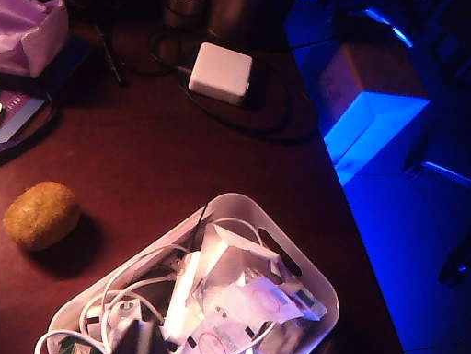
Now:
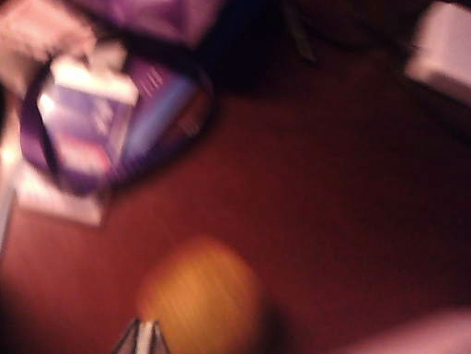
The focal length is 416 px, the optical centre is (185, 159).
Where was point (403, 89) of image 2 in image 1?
[181, 95]
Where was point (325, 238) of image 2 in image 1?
[127, 180]
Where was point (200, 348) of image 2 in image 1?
[29, 224]
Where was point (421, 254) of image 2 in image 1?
[188, 183]
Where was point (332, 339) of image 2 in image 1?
[129, 233]
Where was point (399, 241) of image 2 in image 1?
[174, 178]
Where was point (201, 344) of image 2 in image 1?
[30, 222]
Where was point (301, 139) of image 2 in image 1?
[114, 127]
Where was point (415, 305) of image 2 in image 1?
[182, 210]
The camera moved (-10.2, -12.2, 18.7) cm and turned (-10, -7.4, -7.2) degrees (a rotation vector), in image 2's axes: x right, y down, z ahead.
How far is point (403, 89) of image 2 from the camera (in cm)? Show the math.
In image 1: (181, 95)
Lens distortion: small
Without the rotation = (181, 95) rotated by (10, 7.4, 7.2) degrees = (249, 20)
Parallax in x = 249 - 403 = -154 px
Pixels from centre = 249 - 185 = 64 px
Depth = (focal length * move right - pixels from centre * move ahead) / parallax = (416 * (-10.2) - 64 * 18.7) / (-154) = (-4243.2 - 1196.8) / (-154) = -5440 / (-154) = 35.3 cm
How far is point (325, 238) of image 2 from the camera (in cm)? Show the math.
In image 1: (127, 180)
Lens distortion: small
Without the rotation = (127, 180) rotated by (10, 7.4, 7.2) degrees = (183, 103)
Parallax in x = 183 - 325 = -142 px
Pixels from centre = 183 - 185 = -2 px
Depth = (focal length * move right - pixels from centre * move ahead) / parallax = (416 * (-10.2) - (-2) * 18.7) / (-142) = (-4243.2 - (-37.4)) / (-142) = -4205.8 / (-142) = 29.6 cm
